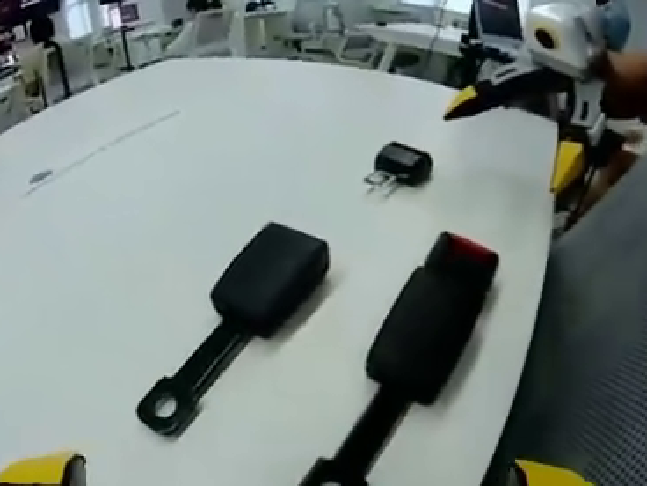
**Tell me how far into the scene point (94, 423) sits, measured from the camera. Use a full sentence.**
The z-distance from the camera to point (94, 423) is 16.4 centimetres.

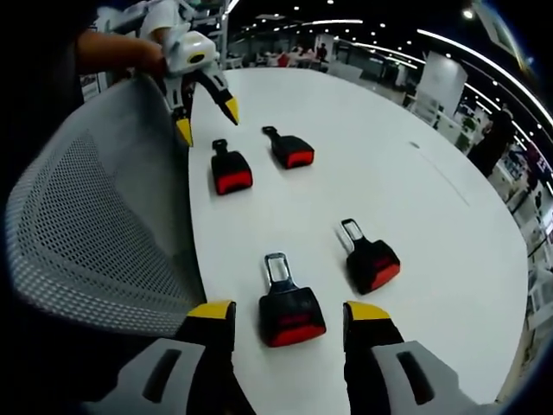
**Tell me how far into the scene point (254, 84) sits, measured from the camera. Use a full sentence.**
The z-distance from the camera to point (254, 84) is 70.1 centimetres.

